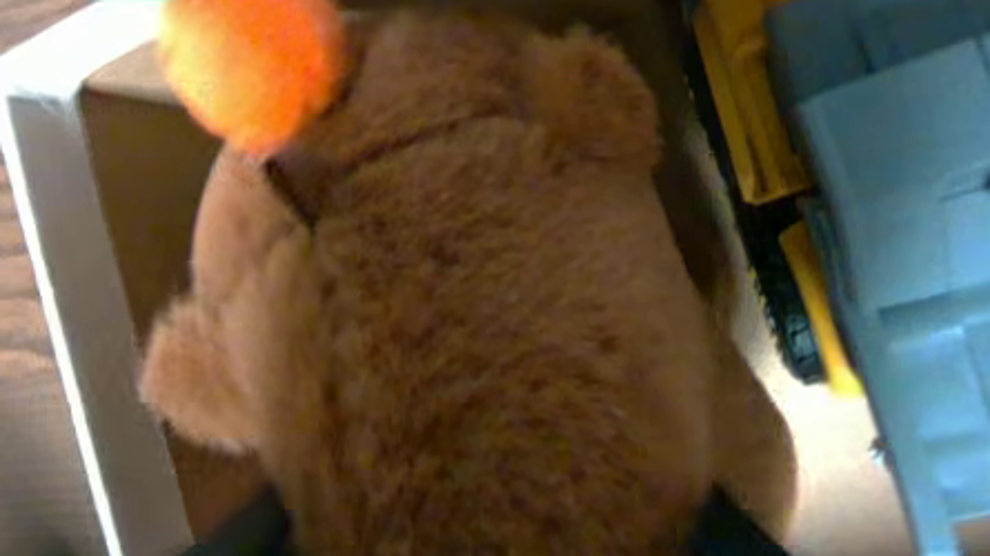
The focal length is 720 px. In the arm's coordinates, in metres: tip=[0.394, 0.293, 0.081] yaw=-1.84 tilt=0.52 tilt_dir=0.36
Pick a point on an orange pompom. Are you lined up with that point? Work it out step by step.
Orange pompom: at (250, 45)
Spot straight below the gripper: (490, 495)
Gap right in the picture ≈ -0.023 m
Gap up in the picture ≈ 0.056 m
Picture right, in the arm's axes = (cos(yaw), sin(yaw)) = (cos(-1.84), sin(-1.84)) = (-0.266, -0.964)
Picture up, in the arm's axes = (-sin(yaw), cos(yaw)) = (0.964, -0.266)
Move = gap right × picture right + gap up × picture up = -0.023 × (-0.266, -0.964) + 0.056 × (0.964, -0.266) = (0.060, 0.007) m
Goal = tip + move = (0.394, 0.293) + (0.060, 0.007) = (0.454, 0.300) m
Distance to move = √(0.060² + 0.007²) = 0.060 m
Lined up (within 0.02 m)? 0.060 ≥ 0.02, so no
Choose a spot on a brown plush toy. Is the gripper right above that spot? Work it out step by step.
Brown plush toy: at (479, 345)
Spot straight below the gripper: (490, 495)
Gap right in the picture ≈ 0.006 m
Gap up in the picture ≈ 0.023 m
Picture right, in the arm's axes = (cos(yaw), sin(yaw)) = (cos(-1.84), sin(-1.84)) = (-0.266, -0.964)
Picture up, in the arm's axes = (-sin(yaw), cos(yaw)) = (0.964, -0.266)
Move = gap right × picture right + gap up × picture up = 0.006 × (-0.266, -0.964) + 0.023 × (0.964, -0.266) = (0.021, -0.012) m
Goal = tip + move = (0.394, 0.293) + (0.021, -0.012) = (0.415, 0.281) m
Distance to move = √(0.021² + (-0.012)²) = 0.024 m
Lined up (within 0.02 m)? 0.024 ≥ 0.02, so no
